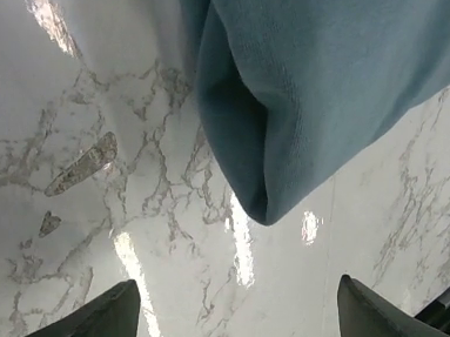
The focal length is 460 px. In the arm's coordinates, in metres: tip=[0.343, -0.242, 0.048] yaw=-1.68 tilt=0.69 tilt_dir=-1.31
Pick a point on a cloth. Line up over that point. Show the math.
Cloth: pixel (318, 44)
Where the gripper would land: (170, 228)
Gap right in the picture ≈ 0.021 m
Gap up in the picture ≈ 0.074 m
Picture right, in the arm's axes = (cos(yaw), sin(yaw)) = (cos(-1.68), sin(-1.68)) = (-0.109, -0.994)
Picture up, in the arm's axes = (-sin(yaw), cos(yaw)) = (0.994, -0.109)
Move = gap right × picture right + gap up × picture up = 0.021 × (-0.109, -0.994) + 0.074 × (0.994, -0.109) = (0.071, -0.029) m
Target = tip + move = (0.343, -0.242) + (0.071, -0.029) = (0.414, -0.271) m
Length of the move = √(0.071² + (-0.029)²) = 0.077 m
Lined up before moving (within 0.02 m)? 0.077 ≥ 0.02, so no
